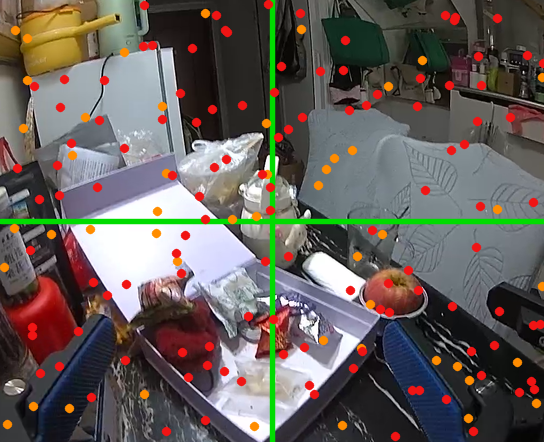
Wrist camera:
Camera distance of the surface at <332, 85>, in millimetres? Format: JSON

{"estimate_mm": 1965}

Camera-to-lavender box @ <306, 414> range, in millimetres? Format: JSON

{"estimate_mm": 293}

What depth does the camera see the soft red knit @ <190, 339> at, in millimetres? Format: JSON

{"estimate_mm": 333}

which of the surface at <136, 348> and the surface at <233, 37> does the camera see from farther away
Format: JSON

{"estimate": "surface at <233, 37>"}

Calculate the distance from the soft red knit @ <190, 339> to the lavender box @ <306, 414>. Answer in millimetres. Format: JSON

{"estimate_mm": 149}

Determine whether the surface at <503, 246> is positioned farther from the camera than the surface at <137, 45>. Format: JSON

{"estimate": false}

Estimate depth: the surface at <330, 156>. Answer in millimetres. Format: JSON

{"estimate_mm": 1077}

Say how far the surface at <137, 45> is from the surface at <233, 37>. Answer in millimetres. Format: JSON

{"estimate_mm": 2720}

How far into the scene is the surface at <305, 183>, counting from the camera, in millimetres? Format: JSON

{"estimate_mm": 1183}

